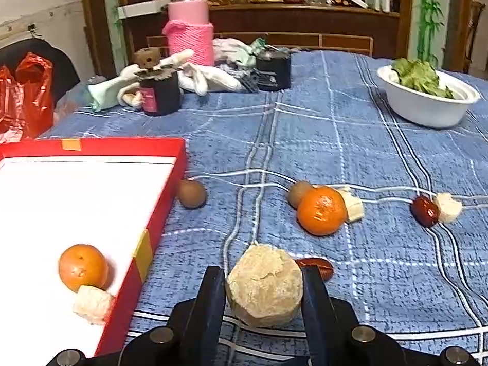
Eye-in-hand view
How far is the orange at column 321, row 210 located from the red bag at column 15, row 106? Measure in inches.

35.1 in.

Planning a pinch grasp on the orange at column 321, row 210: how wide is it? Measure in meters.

0.034 m.

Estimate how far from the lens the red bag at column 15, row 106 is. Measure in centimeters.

66.5 cm.

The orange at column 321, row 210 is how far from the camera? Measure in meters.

0.210 m.

